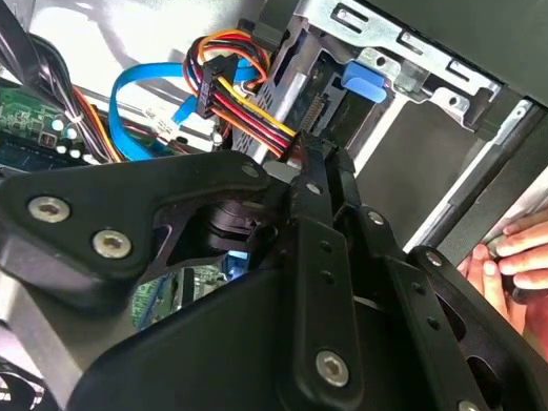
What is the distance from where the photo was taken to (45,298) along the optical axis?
7.0cm

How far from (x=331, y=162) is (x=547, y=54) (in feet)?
0.274

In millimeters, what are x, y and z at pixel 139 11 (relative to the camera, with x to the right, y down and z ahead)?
(-89, -129, 273)

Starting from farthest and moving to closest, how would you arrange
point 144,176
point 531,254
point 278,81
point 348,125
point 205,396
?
point 531,254 → point 278,81 → point 348,125 → point 144,176 → point 205,396

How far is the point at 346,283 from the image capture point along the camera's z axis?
8.6 cm

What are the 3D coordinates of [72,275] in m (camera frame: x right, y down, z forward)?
(-0.032, 0.011, 0.067)

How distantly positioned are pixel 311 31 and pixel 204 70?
0.165 ft

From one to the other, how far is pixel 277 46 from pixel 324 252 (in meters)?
0.073

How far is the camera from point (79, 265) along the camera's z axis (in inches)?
2.64

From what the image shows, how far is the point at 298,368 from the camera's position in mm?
64

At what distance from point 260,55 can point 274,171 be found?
0.092 meters

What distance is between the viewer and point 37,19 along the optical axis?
269mm

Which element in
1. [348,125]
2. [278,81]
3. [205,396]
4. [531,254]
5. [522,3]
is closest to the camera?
[205,396]

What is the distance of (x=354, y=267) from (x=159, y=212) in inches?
2.23

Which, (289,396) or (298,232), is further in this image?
(298,232)

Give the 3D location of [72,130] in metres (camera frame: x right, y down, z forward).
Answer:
(-0.140, -0.052, 0.291)

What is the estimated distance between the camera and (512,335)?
0.328 ft

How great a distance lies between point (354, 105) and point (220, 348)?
0.395 ft

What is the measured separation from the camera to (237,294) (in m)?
0.081

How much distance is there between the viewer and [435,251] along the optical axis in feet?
0.418

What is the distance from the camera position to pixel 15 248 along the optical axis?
0.221 feet

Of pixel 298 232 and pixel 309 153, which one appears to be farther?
pixel 309 153

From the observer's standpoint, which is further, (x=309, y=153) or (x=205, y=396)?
(x=309, y=153)
